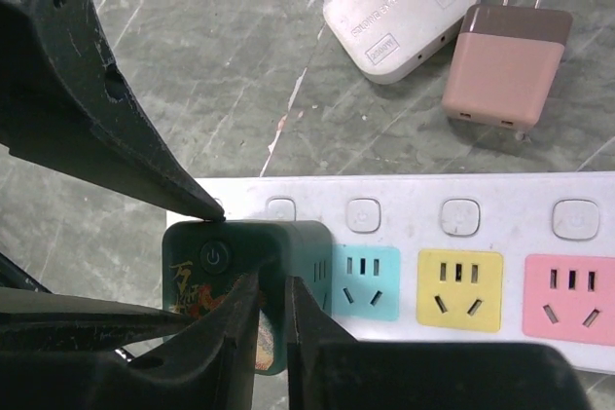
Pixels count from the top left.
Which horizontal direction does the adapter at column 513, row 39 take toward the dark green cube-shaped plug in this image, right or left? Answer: left
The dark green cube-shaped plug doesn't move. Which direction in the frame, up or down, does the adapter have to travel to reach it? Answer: down
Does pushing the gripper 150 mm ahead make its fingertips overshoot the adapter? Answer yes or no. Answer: yes
